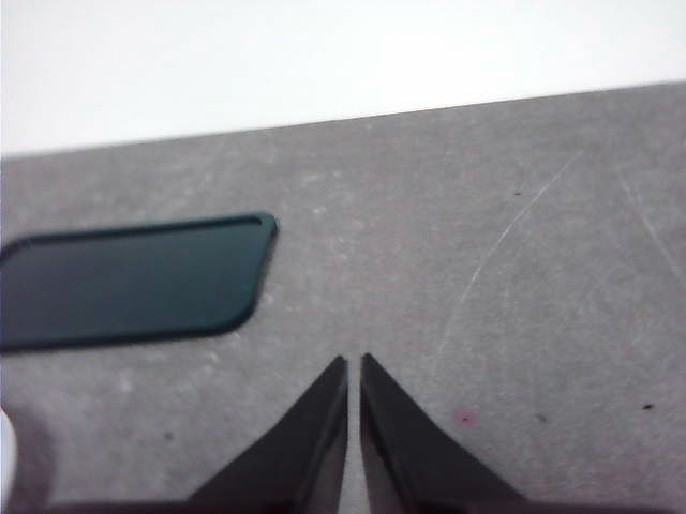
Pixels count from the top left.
The distance between the lens and the spot at 158,105 is 0.695 metres.
The spot at 60,122 is at a depth of 0.707 metres.
The depth offset of the spot at 302,231 relative to the spot at 68,423 is 0.155 metres.
The actual distance between the spot at 60,122 and the spot at 400,495 is close to 0.801 metres.
From the viewpoint of this photo, the spot at 400,495 is 0.073 metres away.
Judging by eye, the spot at 24,200 is 0.570 metres from the camera.
